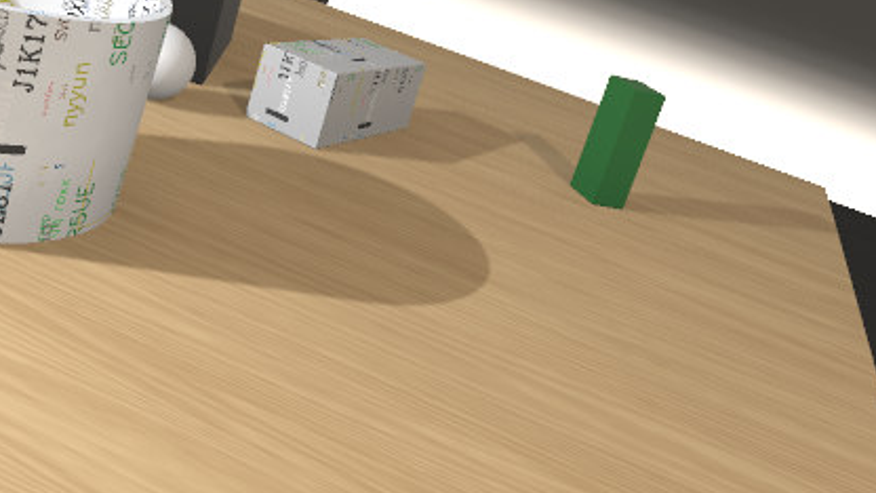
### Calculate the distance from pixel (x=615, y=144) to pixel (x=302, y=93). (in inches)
7.6 in.

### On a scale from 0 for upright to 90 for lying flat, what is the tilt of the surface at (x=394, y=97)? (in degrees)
0 degrees.

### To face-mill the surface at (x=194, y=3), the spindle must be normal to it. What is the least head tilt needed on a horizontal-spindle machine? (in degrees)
0 degrees.

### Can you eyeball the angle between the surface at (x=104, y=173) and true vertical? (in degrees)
3 degrees.

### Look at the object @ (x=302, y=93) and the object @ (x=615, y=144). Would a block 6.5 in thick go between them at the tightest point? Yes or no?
No.

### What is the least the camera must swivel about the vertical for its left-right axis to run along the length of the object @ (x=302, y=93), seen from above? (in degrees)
63 degrees.

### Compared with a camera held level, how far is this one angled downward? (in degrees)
21 degrees.

